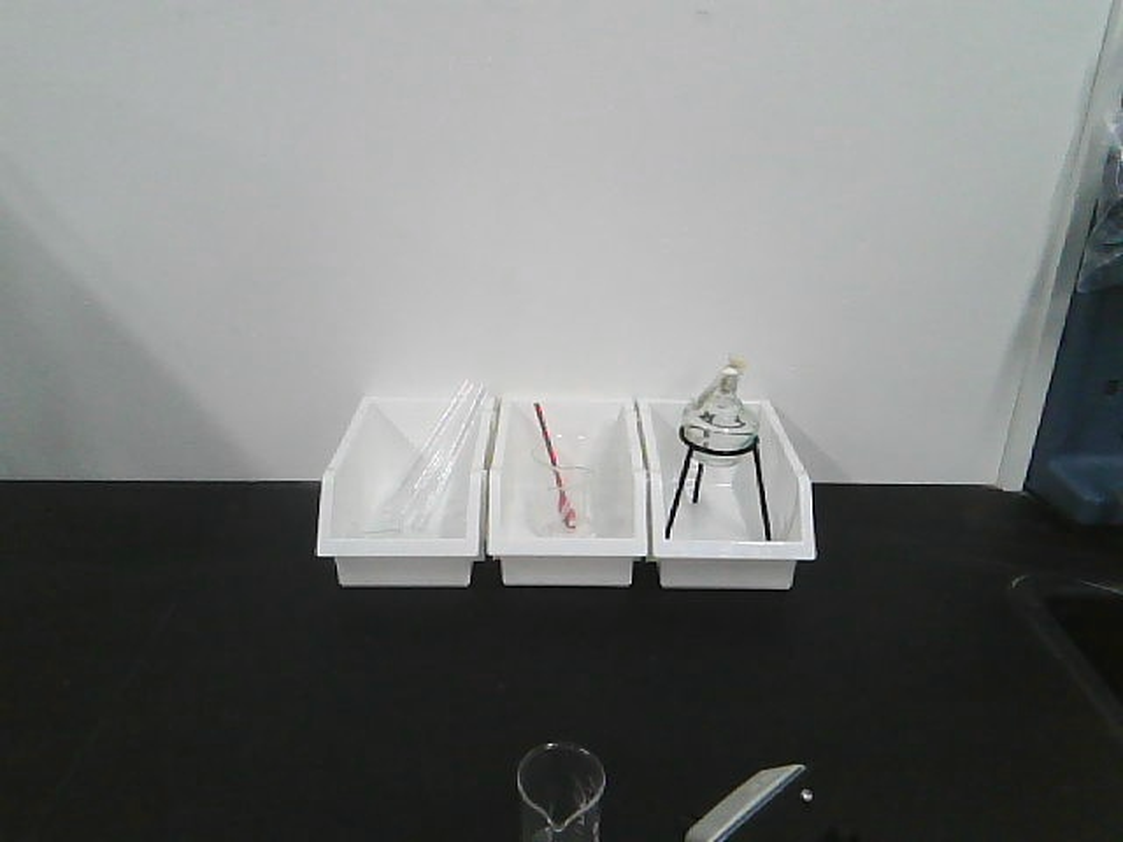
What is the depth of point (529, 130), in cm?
88.9
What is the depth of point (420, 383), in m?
1.01
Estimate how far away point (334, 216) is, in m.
0.93
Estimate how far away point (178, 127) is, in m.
0.89
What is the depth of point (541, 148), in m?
0.90
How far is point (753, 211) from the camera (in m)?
0.93
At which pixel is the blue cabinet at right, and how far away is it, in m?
(1076, 462), 0.992 m
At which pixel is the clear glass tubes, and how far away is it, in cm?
(441, 462), 99.8 cm
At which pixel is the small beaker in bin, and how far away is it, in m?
(576, 479), 1.001 m
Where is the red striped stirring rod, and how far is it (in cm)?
(569, 514), 96.0 cm
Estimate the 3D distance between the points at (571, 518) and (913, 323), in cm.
44.7
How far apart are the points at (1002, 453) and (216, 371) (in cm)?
93.4
